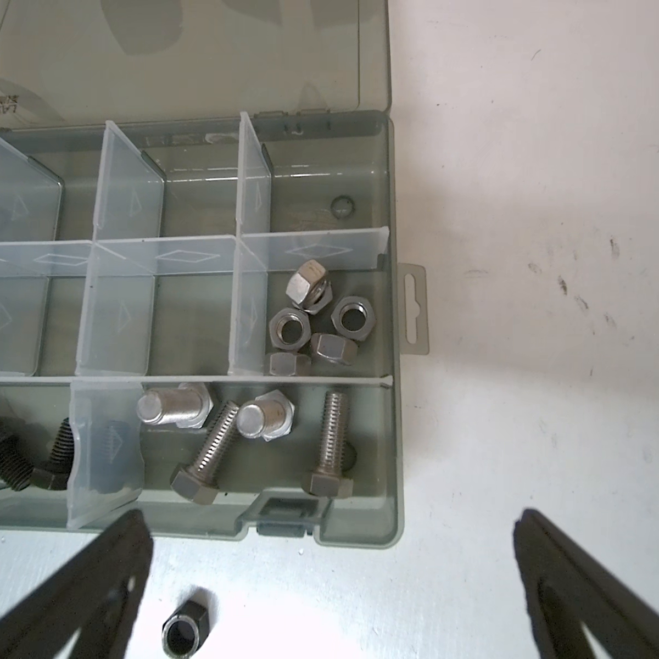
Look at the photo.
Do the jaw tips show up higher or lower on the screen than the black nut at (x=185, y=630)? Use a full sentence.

In the image, the jaw tips appear higher than the black nut at (x=185, y=630).

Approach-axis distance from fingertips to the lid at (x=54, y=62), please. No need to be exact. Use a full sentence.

Measured along the approach axis, the fingertips are short of the lid at (x=54, y=62) by 0.26 metres.

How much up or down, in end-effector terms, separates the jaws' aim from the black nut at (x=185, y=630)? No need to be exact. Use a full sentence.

To line the gripper up with the black nut at (x=185, y=630) in its own frame, it must move 0.13 metres down.

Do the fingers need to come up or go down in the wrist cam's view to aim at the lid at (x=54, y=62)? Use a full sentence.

In the wrist camera image, pointing straight at the lid at (x=54, y=62) requires the gripper to move up.

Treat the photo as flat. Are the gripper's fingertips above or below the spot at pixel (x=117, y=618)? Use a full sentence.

The gripper's fingertips appear above the spot at pixel (x=117, y=618) in the photo.

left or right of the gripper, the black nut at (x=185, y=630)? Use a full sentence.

To center on the black nut at (x=185, y=630), the arm must translate left.

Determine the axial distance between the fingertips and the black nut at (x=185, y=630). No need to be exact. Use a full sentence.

In the gripper's forward direction, the gap from the tips to the black nut at (x=185, y=630) measures 0.04 metres.

